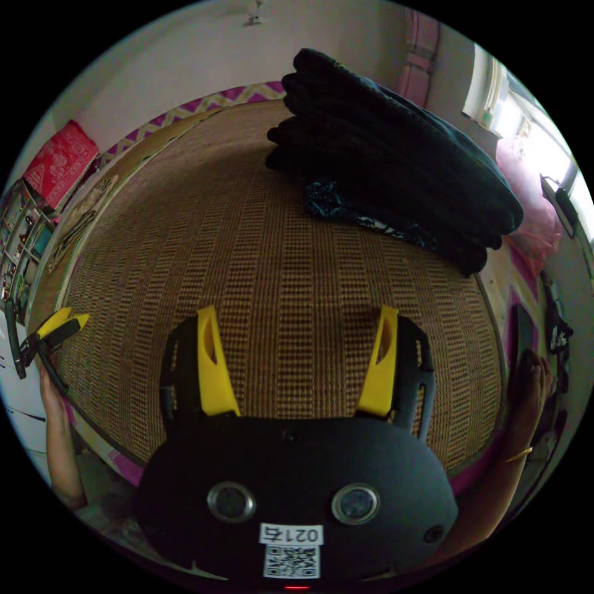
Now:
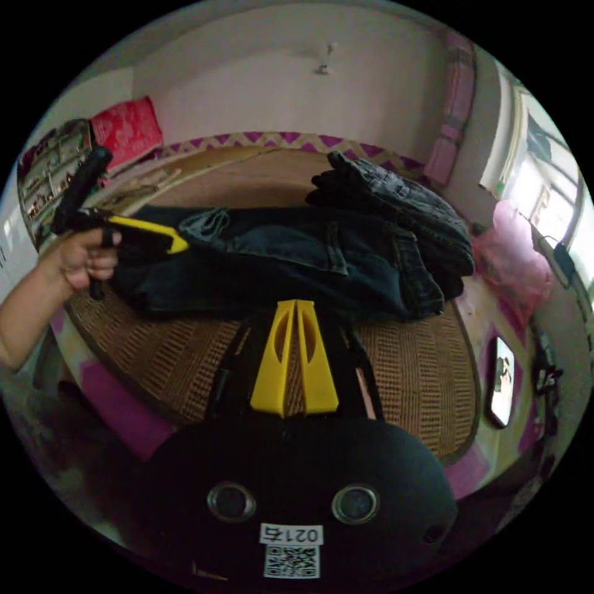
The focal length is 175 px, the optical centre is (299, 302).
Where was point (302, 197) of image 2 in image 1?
[260, 161]
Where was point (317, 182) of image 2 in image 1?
[276, 138]
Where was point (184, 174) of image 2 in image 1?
[121, 180]
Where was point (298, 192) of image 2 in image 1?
[254, 154]
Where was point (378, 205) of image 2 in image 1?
[378, 158]
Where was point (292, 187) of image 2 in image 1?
[246, 149]
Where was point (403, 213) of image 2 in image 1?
[415, 168]
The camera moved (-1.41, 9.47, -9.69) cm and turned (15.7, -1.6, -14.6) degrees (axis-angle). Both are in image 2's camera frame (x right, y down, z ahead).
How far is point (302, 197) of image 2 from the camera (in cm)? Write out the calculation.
In image 1: (260, 161)
Lens distortion: too large to triangulate
Depth by eye ≈ 51.6 cm
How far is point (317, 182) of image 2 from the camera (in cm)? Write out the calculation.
In image 1: (276, 138)
Lens distortion: too large to triangulate
Depth by eye ≈ 37.3 cm
